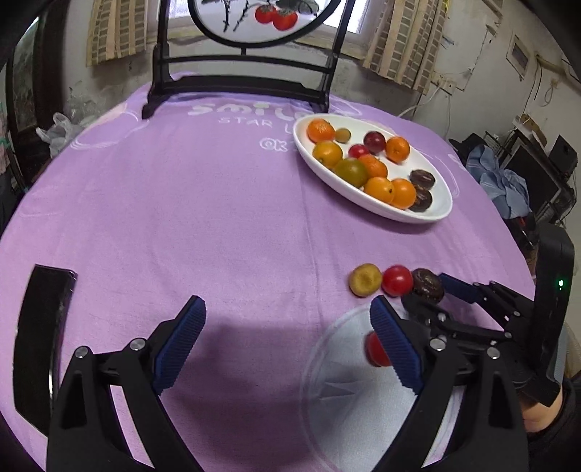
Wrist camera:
Q: The surface at [283, 206] vs the surface at [136, 87]: is the first one nearer the camera?
A: yes
Q: How far from the surface at [101, 238] is the surface at [173, 400]? Roughly is fine.
A: They're about 153 millimetres apart.
Q: Which one is closer up, the surface at [101, 238] or the surface at [315, 170]?
A: The closer one is the surface at [101, 238].
Q: Of the surface at [386, 214] and the surface at [173, 400], which lies nearer to the camera?
A: Closer: the surface at [173, 400]
Q: does the camera sit more than 530 millimetres from the surface at [409, 184]
A: no
Q: Please give distance of the surface at [283, 206] from the surface at [386, 214]. Roughly is fine.
A: About 107 millimetres.
